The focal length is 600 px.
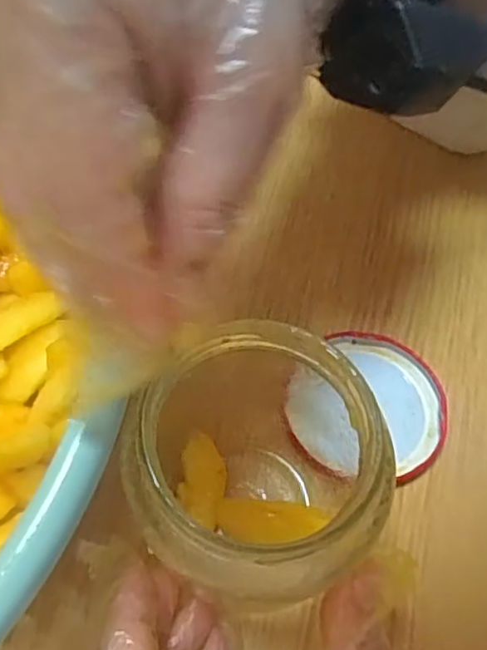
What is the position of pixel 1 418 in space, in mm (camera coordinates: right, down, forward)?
(-97, 37, 227)

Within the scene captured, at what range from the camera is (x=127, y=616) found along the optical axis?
0.196 m

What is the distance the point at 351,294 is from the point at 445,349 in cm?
5.2

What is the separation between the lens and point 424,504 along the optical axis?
27.8 cm

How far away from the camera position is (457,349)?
0.313 metres

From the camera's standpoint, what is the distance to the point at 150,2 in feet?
0.364

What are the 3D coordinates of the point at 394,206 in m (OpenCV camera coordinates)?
(0.081, -0.066, 0.348)

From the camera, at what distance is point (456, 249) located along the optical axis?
1.120ft

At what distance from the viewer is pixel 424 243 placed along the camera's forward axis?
341mm

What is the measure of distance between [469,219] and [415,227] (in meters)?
0.031

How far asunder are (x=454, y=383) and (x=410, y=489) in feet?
0.183

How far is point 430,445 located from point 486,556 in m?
0.048

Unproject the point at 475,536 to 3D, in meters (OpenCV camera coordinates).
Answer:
(0.095, 0.089, 0.274)

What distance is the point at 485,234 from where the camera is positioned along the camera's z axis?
13.61 inches

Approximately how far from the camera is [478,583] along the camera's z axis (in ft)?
0.873

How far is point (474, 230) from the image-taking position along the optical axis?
0.347 meters
